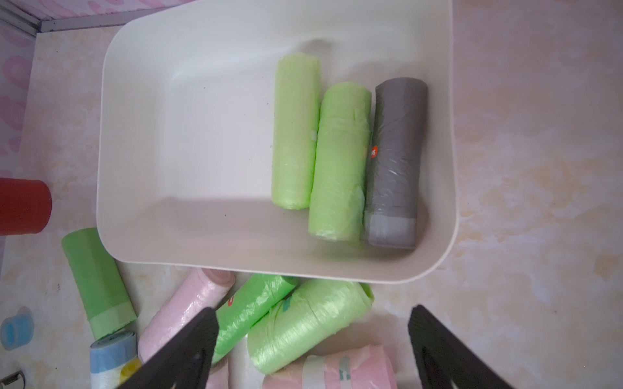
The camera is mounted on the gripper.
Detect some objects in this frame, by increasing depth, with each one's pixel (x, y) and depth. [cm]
gray bag roll: [390, 211], 19.7 cm
pink bag roll: [367, 367], 19.9 cm
green bag roll: [337, 203], 20.1 cm
green bag roll: [315, 311], 20.7 cm
green bag roll: [297, 100], 22.3 cm
green bag roll: [235, 318], 24.0 cm
pink bag roll: [201, 288], 25.0 cm
blue and white roll: [108, 355], 28.9 cm
green bag roll: [108, 307], 29.7 cm
white plastic bin: [184, 171], 31.2 cm

